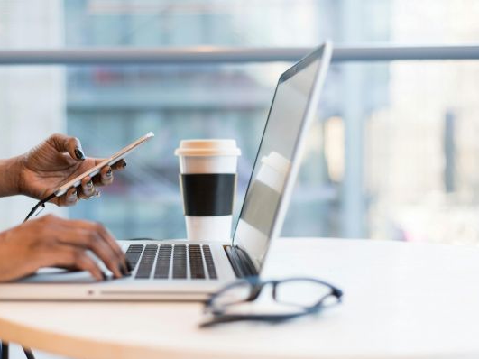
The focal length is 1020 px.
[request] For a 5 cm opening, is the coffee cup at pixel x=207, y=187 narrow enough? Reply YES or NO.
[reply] NO
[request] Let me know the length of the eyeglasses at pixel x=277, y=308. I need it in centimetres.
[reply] approximately 12.6 cm
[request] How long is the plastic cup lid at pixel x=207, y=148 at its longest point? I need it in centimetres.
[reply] approximately 8.4 cm
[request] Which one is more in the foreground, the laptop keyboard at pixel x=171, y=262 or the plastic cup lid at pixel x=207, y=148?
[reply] the laptop keyboard
